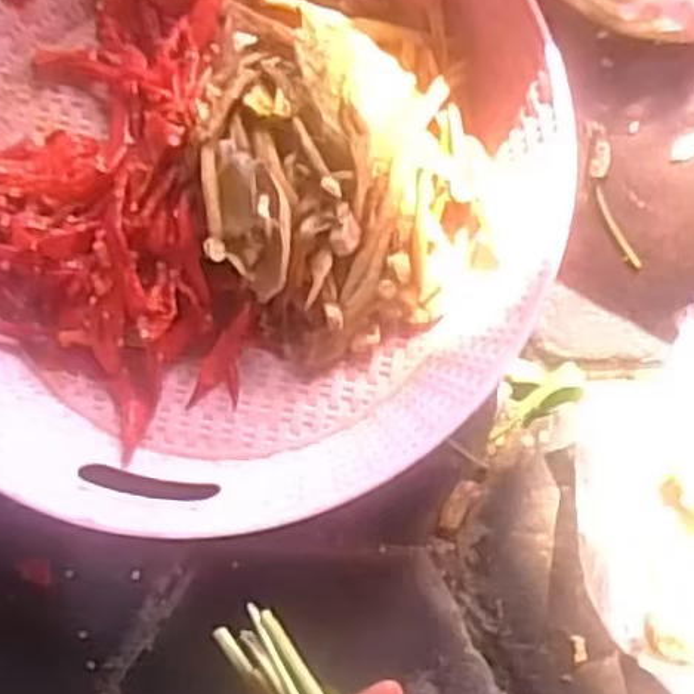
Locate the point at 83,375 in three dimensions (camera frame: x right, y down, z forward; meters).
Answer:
(-0.134, 0.018, 0.515)

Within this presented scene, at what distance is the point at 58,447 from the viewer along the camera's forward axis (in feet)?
1.598

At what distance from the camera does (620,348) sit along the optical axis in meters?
0.496

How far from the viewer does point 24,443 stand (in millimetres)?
481

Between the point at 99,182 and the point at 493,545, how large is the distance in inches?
10.50

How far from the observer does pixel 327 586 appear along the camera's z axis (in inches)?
19.07

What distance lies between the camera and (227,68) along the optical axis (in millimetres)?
510

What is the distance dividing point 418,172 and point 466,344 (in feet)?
0.293

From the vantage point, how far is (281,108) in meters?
0.491

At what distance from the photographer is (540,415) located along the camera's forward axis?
498 millimetres

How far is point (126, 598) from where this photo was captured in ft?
1.633

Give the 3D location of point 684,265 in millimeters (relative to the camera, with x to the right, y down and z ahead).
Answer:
(178, -42, 496)

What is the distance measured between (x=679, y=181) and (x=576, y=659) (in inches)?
10.09

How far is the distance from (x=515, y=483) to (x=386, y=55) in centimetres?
22.2

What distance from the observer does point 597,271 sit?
0.504 meters

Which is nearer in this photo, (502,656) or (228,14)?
(502,656)

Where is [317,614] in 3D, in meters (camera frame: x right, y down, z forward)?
(-0.016, 0.139, 0.481)

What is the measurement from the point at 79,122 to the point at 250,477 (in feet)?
0.704

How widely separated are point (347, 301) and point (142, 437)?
0.126 metres
